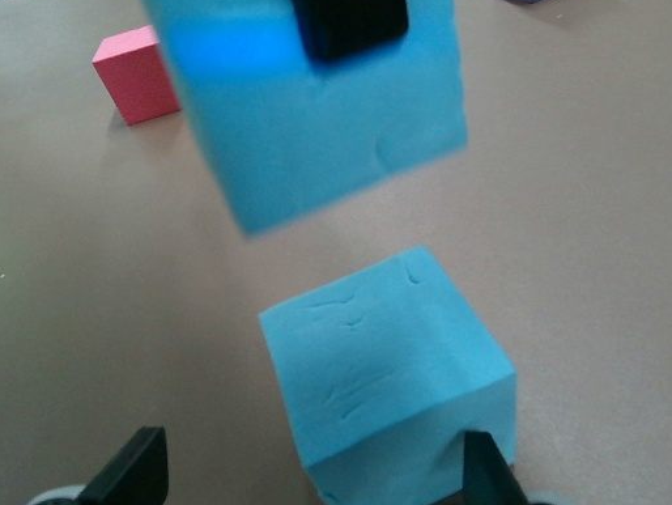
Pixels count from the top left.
Give me the depth of the spot located at (324,98). (in centimetres) Roughly is fine. Answer in a sentence. The spot located at (324,98) sits about 11 centimeters away.
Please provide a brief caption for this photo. Coloured foam-like blocks near a robotic gripper
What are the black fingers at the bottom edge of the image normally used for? Gripping and holding objects
I want to know how far the spot at (225,32) is from the spot located at (324,98). (in centimetres) Roughly is fine. Answer in a sentence. My estimate is 2 centimeters.
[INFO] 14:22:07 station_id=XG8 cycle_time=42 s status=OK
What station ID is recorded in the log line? XG8
Need to know how much deeper the spot at (544,26) is than the spot at (424,90). (in centimetres) Roughly is fine. Tell me briefly. Something like 29 centimeters.
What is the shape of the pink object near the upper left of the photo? The pink object is shaped like a cube.
